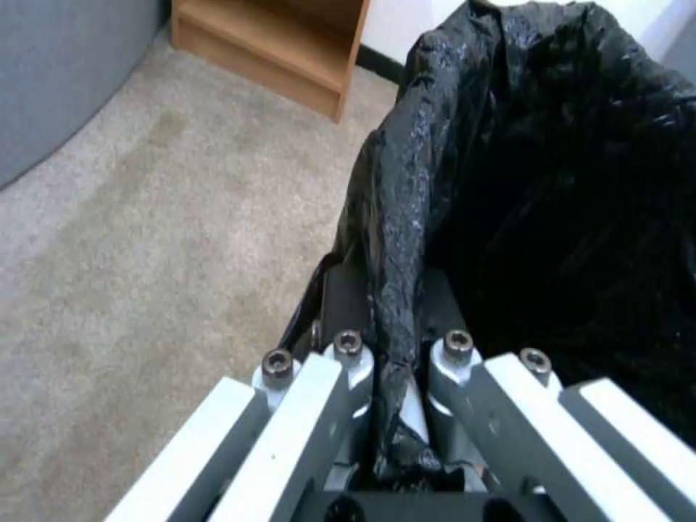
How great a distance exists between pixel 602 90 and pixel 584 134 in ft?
0.06

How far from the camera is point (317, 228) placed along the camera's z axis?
2.018 ft

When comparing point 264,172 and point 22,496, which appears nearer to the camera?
point 22,496

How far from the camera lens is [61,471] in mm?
317

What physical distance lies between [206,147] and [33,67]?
0.24 m

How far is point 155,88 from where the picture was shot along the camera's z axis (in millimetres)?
677

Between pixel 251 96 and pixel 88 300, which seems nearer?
pixel 88 300

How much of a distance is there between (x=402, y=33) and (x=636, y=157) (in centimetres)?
96.8

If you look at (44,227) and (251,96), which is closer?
(44,227)

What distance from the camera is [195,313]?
44.9 cm

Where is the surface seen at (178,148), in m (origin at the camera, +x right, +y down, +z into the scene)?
(-0.293, -0.143, 0.605)

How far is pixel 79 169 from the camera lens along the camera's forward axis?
510 millimetres

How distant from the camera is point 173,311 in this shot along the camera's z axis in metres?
0.44

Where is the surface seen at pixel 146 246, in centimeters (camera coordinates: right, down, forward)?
(-27.6, -1.4, 47.8)

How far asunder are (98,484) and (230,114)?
543 mm

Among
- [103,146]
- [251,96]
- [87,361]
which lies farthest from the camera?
[251,96]

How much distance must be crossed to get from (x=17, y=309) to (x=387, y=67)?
0.97 metres

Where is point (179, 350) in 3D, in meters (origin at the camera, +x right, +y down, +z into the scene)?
(-0.200, 0.080, 0.416)

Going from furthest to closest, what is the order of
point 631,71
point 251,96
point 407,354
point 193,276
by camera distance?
point 251,96
point 193,276
point 631,71
point 407,354

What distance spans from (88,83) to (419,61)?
62.1 cm

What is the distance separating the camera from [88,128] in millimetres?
559

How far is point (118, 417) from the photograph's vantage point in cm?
35.6

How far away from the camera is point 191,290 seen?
1.527ft
